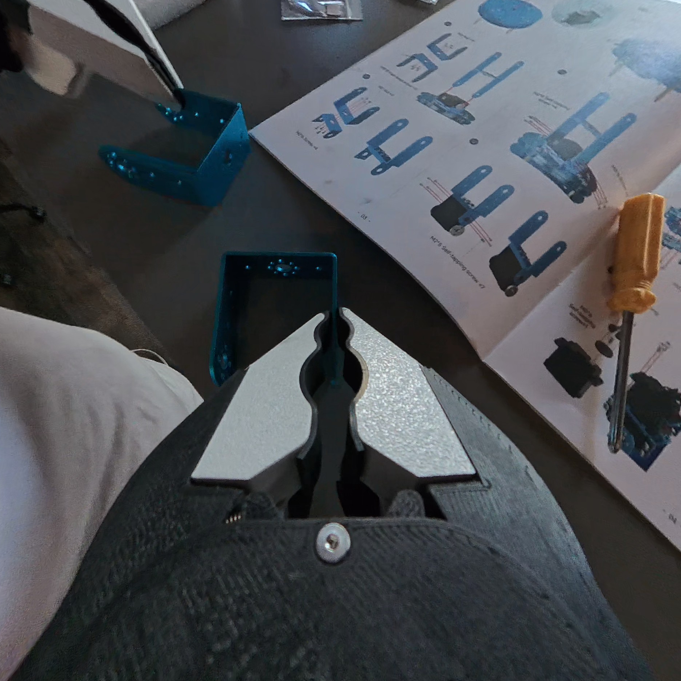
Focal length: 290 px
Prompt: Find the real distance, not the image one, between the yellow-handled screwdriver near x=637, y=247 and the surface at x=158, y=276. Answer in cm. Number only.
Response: 26.2

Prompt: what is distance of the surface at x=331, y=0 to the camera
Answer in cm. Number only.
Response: 22.9

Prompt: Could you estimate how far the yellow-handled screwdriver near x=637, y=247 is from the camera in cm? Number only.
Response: 15.6

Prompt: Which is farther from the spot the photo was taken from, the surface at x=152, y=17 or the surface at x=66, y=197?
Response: surface at x=152, y=17

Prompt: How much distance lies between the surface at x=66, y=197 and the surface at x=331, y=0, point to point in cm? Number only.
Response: 24.7

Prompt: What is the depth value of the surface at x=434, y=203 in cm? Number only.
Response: 16.7

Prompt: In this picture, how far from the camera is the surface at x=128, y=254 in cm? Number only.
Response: 16.9

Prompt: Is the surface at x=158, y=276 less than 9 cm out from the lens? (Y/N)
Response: N

